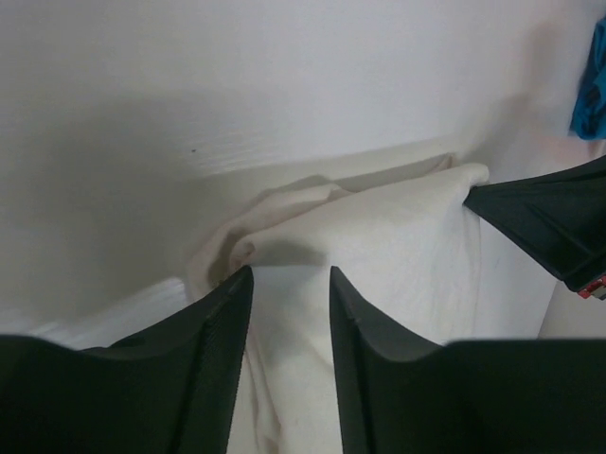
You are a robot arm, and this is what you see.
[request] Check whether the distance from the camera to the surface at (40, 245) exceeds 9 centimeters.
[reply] yes
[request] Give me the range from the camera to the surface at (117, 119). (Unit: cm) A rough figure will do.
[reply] about 12 centimeters
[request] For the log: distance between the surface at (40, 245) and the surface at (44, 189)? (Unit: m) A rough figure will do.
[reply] about 0.02 meters
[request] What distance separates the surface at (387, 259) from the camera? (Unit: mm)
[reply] about 191 millimeters
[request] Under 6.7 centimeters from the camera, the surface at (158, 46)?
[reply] no
